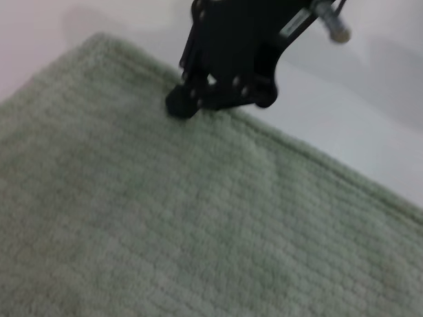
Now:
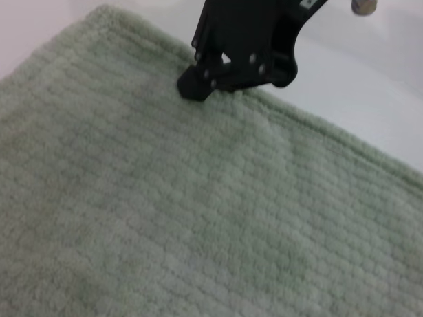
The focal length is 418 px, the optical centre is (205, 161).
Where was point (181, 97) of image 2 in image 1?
[172, 119]
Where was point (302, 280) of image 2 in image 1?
[284, 298]
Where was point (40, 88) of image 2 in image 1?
[39, 111]
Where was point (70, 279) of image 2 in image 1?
[64, 294]
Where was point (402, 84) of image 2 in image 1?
[381, 110]
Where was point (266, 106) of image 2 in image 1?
[253, 129]
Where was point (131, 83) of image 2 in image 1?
[126, 107]
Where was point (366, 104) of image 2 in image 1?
[347, 129]
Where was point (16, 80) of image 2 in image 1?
[16, 103]
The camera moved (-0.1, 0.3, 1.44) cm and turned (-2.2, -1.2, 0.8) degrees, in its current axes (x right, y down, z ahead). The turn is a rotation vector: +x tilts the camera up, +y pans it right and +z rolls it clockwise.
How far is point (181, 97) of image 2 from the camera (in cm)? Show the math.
In image 1: (172, 119)
Lens distortion: small
Corrected for the turn = (172, 119) rotated by (2.2, 1.2, -0.8) degrees = (180, 103)
Disparity in y = 103 - 97 = 6 px, too small to triangulate
Estimated depth ≈ 27.9 cm
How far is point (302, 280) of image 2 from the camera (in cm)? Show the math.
In image 1: (284, 298)
Lens distortion: small
Corrected for the turn = (284, 298) rotated by (2.2, 1.2, -0.8) degrees = (294, 280)
Disparity in x = 294 - 302 = -8 px, too small to triangulate
Estimated depth ≈ 23.0 cm
